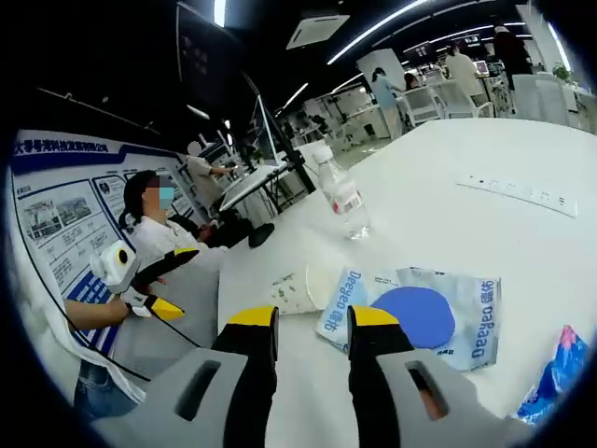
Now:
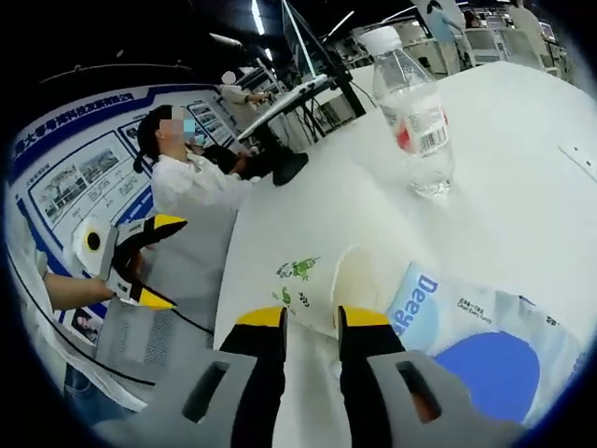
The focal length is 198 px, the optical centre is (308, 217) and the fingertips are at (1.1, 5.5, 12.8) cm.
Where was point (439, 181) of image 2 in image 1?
[361, 227]
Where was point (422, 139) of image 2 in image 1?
[344, 206]
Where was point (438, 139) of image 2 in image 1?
[354, 204]
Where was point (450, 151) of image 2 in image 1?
[365, 209]
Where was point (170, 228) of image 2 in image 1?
[185, 256]
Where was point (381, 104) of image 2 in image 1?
[321, 189]
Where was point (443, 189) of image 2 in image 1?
[365, 232]
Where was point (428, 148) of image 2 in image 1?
[349, 210]
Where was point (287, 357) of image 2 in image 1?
[279, 356]
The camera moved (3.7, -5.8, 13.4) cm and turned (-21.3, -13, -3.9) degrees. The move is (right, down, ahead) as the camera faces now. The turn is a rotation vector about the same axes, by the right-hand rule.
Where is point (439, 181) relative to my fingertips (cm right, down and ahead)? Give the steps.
In image 1: (361, 227)
Lens distortion: too large to triangulate
Estimated depth ~ 16.3 cm
Right of the camera ~ 13.1 cm
Down from the camera ~ -3.6 cm
From the fingertips = (right, down, depth) - fingertips = (13.1, -3.6, 16.3) - (1.1, 5.5, 12.8) = (12.0, -9.1, 3.5) cm
Between the fingers? no
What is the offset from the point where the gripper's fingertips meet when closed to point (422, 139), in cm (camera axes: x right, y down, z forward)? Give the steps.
In image 1: (344, 206)
Lens distortion: too large to triangulate
Estimated depth ~ 13.8 cm
Right of the camera ~ 9.7 cm
Down from the camera ~ -6.7 cm
From the fingertips = (right, down, depth) - fingertips = (9.7, -6.7, 13.8) - (1.1, 5.5, 12.8) = (8.6, -12.2, 1.0) cm
Between the fingers? no
